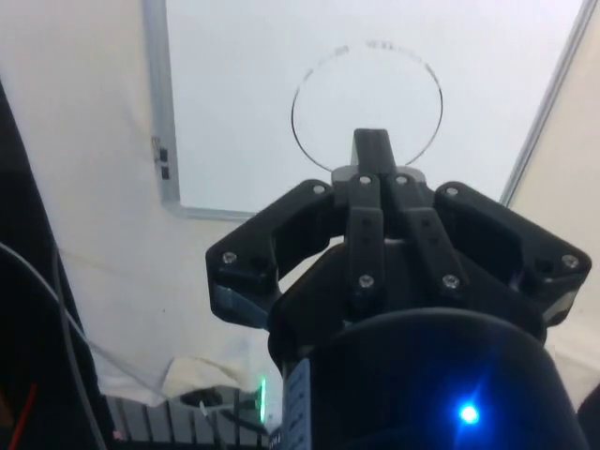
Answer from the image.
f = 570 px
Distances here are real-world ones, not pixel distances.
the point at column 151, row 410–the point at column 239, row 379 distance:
8 inches
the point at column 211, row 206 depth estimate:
26 inches
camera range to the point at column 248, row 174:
25 inches
